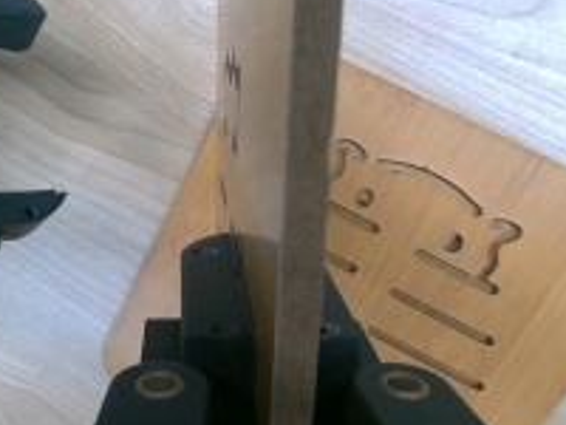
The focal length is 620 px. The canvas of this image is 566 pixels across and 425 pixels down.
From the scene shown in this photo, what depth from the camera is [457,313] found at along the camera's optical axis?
0.206 metres

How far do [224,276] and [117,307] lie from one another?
0.469ft

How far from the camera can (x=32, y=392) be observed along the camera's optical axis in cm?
23.7

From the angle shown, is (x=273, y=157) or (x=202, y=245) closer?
(x=273, y=157)

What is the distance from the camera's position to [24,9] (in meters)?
0.173

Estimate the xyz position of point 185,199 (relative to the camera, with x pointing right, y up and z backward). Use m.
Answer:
(-0.034, 0.004, -0.211)

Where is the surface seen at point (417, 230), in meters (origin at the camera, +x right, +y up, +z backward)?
(0.042, -0.006, -0.204)

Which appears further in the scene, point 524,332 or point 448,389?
point 524,332

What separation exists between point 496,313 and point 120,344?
129 millimetres

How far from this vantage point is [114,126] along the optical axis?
218 millimetres

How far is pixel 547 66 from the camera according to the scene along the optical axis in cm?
20.1

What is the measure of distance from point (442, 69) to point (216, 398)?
0.154 metres

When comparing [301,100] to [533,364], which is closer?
[301,100]

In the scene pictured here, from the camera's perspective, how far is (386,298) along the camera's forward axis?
0.208m

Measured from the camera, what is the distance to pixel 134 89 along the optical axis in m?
0.215

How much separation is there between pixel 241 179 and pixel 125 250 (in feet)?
0.469

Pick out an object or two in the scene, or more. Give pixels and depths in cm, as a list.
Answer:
- thin board [290, 123]: 5.7 cm
- flat board [502, 293]: 20.4 cm

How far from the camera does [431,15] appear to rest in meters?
0.203
